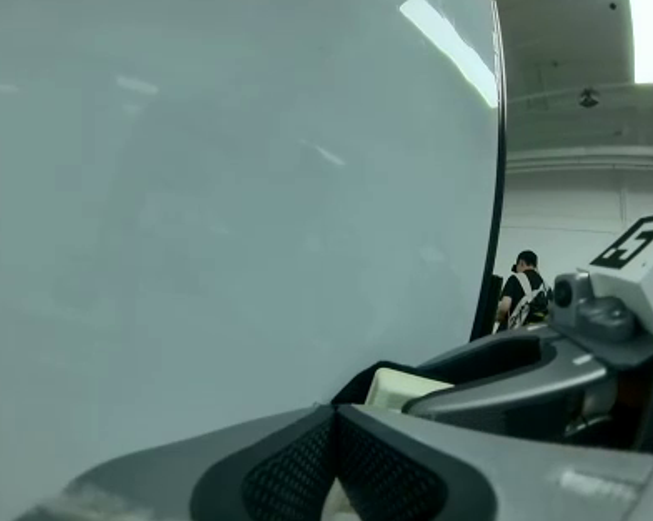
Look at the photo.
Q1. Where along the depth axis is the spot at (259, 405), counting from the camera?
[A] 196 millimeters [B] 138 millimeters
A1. B

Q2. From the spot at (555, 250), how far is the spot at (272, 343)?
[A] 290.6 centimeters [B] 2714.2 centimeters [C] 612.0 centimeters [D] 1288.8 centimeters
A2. A

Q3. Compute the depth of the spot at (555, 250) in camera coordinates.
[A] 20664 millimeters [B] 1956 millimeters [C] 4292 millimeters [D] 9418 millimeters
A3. B

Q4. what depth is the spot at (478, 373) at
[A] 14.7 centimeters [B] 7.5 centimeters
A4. A

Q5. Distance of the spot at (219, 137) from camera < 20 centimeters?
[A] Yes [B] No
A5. A

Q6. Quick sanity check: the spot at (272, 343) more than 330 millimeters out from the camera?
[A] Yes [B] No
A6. B

